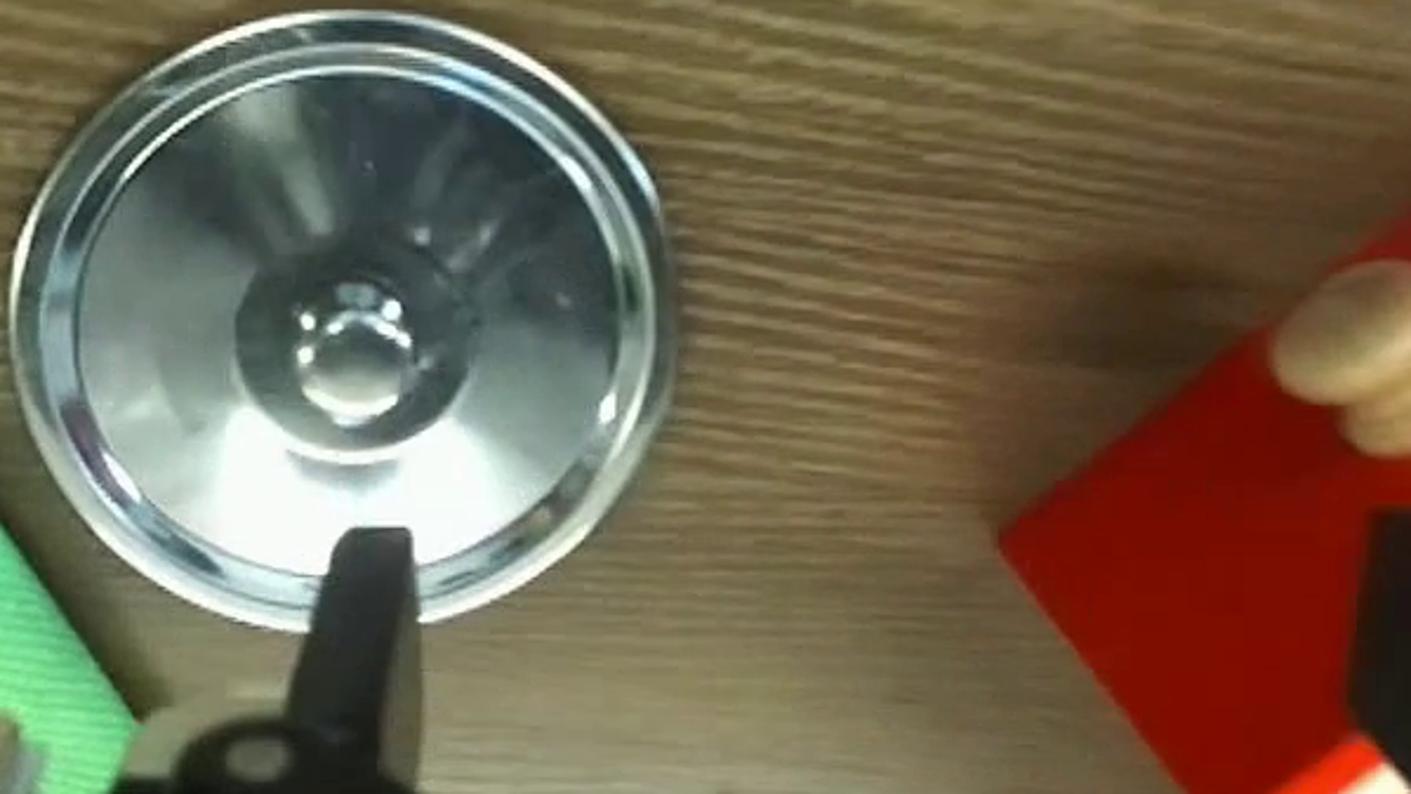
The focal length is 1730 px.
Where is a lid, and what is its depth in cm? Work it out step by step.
Pixel: (347, 276)
Endpoints: (13, 339), (676, 295)
Apparent size = √((676 - 13)² + (339 - 295)²) = 664 px
Physical size ≈ 10.3 cm
Distance from the camera = focal length · physical size / apparent size = 1730 · 10.3 / 664 = 26.8 cm
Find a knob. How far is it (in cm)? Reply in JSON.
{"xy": [1372, 366], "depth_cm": 24.3}
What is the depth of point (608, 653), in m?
0.303
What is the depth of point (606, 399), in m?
0.283
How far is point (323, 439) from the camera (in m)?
0.277
